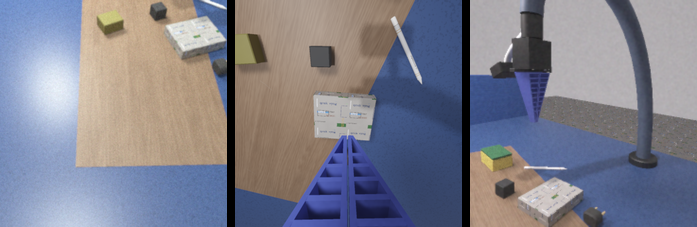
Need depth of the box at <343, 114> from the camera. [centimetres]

26.1 cm

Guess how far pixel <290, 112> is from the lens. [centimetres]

28.5 cm

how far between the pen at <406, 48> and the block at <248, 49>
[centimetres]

23.7 cm

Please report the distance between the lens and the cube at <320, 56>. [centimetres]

21.4 cm

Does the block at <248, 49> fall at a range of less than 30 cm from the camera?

yes

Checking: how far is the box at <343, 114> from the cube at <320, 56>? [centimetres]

10.3 cm

